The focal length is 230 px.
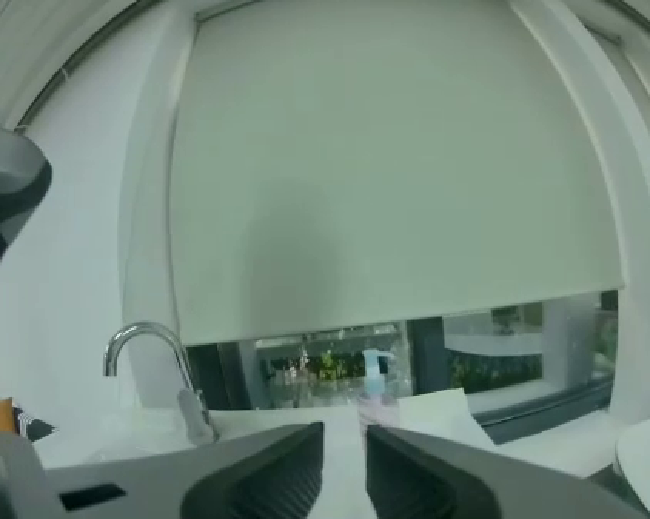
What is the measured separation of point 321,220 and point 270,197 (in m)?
0.160

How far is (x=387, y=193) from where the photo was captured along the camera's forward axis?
59.1 cm

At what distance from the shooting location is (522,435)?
50.2 centimetres

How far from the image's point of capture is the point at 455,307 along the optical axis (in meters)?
0.519

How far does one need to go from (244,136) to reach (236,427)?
0.782 m

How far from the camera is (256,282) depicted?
0.613m

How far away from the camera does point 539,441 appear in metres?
0.439

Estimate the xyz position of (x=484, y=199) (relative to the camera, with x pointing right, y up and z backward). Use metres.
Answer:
(0.422, 0.180, -0.549)

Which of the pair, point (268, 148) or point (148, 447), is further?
point (268, 148)

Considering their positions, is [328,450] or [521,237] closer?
[328,450]

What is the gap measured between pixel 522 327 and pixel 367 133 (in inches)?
48.95

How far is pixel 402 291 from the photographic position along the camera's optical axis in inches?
21.52

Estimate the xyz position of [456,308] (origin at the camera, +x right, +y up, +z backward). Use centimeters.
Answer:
(33.3, -11.5, -51.8)

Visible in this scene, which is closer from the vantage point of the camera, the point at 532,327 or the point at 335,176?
the point at 335,176

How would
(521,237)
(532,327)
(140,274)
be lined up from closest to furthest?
1. (521,237)
2. (140,274)
3. (532,327)

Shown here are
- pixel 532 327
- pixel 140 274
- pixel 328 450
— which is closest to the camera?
pixel 328 450

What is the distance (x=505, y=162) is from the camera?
0.555 metres

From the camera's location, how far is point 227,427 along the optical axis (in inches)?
14.60

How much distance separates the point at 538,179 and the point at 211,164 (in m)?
0.985

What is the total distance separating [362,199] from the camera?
0.598 m

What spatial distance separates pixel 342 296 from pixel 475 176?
49.1 centimetres

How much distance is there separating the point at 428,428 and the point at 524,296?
0.462 metres

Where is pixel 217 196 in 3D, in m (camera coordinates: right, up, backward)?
(-0.317, 0.195, -0.674)
